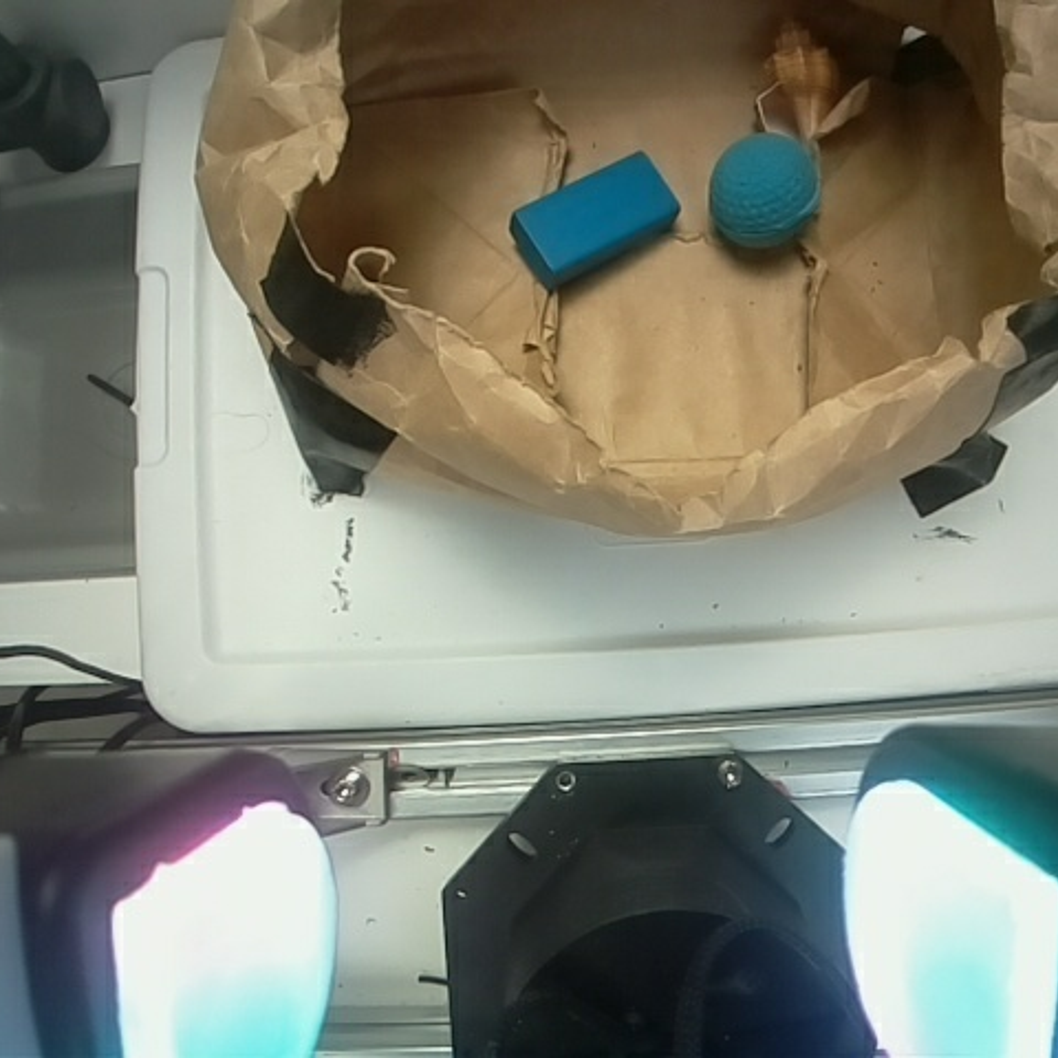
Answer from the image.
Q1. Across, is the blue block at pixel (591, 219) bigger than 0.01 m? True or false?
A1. true

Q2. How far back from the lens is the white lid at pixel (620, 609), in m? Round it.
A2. ~0.28 m

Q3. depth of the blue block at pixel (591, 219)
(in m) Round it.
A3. ~0.27 m

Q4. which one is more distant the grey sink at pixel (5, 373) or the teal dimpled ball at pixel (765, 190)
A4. the grey sink

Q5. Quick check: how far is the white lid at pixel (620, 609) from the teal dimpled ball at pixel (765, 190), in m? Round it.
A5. ~0.16 m

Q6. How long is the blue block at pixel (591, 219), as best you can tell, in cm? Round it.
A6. ~6 cm

